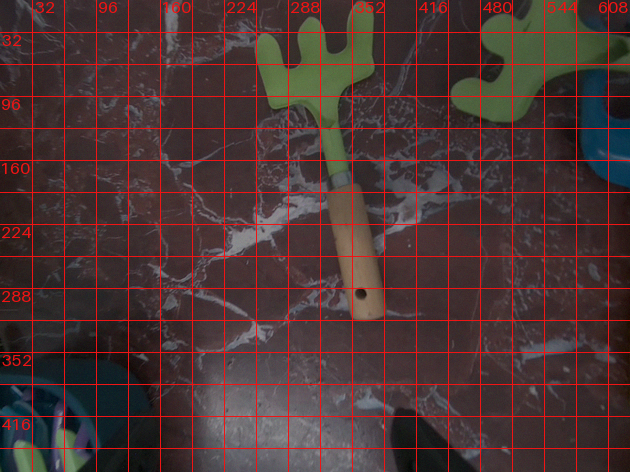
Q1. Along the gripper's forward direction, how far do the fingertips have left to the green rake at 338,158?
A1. About 5.3 inches along the axis.

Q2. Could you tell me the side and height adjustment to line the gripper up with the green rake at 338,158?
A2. 1.6 inches right and 2.2 inches up should do it.

